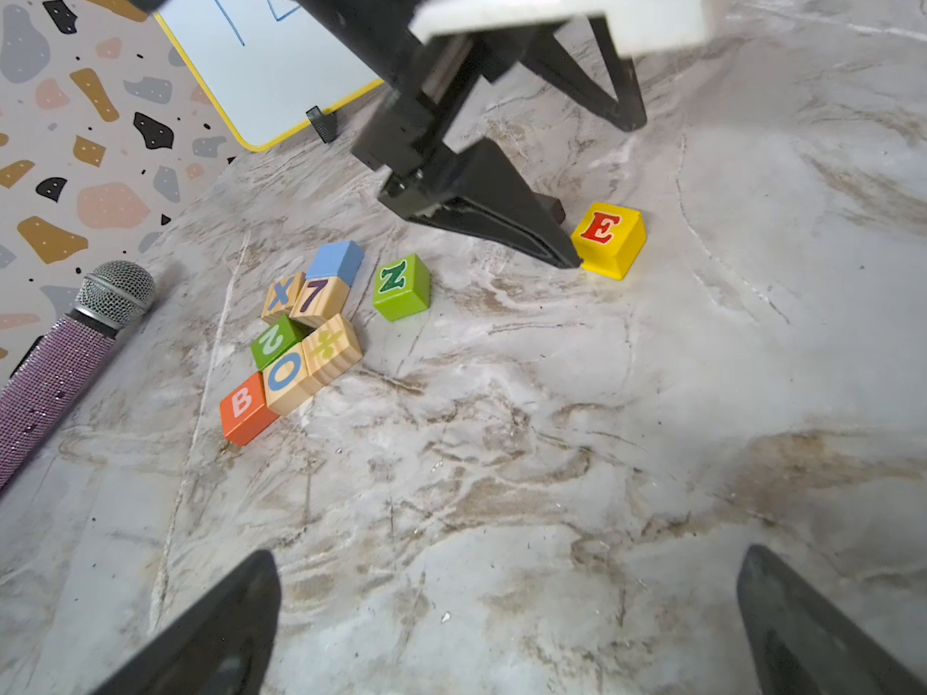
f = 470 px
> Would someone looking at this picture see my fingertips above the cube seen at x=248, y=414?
No.
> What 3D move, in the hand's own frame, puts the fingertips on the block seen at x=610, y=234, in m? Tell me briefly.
That's 0.048 m right, 0.013 m up and 0.161 m forward.
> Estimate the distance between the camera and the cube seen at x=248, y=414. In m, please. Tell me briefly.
It's about 0.273 m away.
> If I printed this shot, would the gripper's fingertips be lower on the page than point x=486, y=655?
No.
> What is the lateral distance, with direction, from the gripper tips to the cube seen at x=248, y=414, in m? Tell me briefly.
It comes to 0.155 m left.
